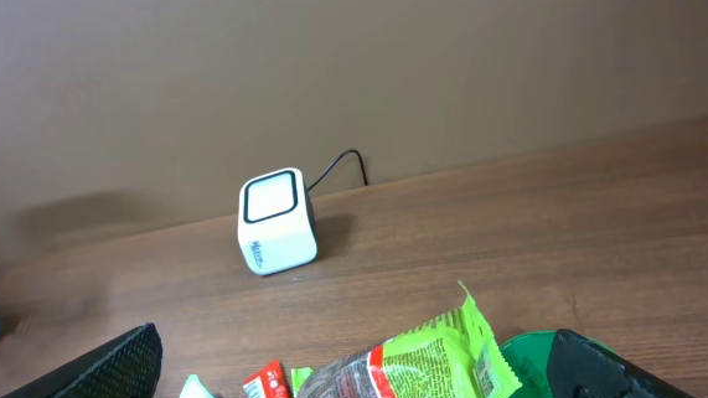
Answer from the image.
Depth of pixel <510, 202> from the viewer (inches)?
18.8 in.
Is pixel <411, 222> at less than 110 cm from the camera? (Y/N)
Y.
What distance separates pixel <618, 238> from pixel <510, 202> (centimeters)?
12.7 cm.
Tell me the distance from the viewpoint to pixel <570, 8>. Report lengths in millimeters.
487 mm.
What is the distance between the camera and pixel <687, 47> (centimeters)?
49.1 cm.
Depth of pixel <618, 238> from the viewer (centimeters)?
37.2 cm.
